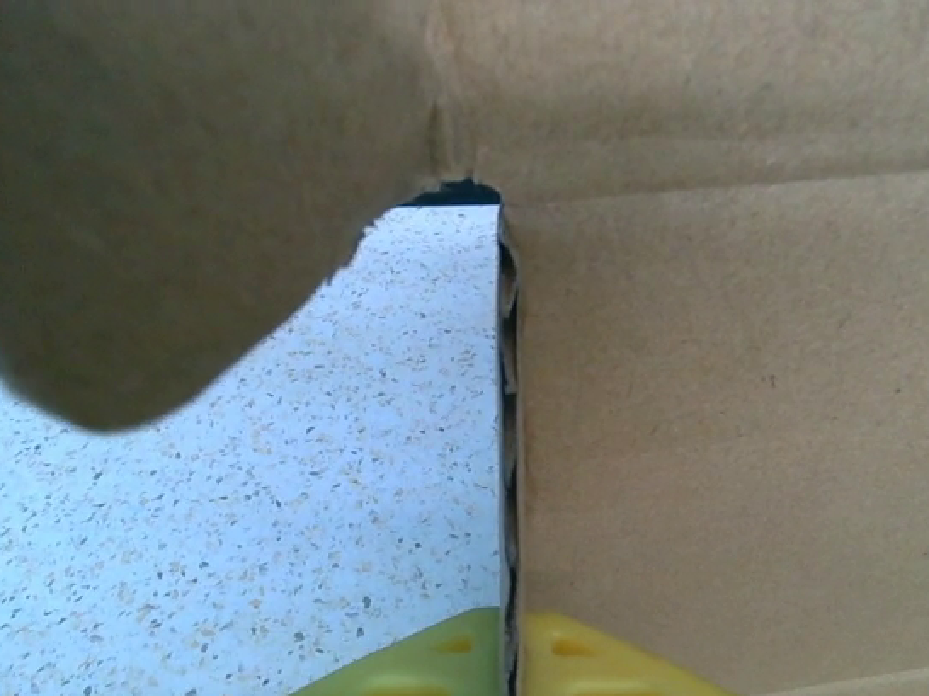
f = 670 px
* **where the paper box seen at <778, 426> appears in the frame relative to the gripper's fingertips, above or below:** above
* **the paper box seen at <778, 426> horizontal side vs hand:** right
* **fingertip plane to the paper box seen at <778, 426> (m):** 0.033
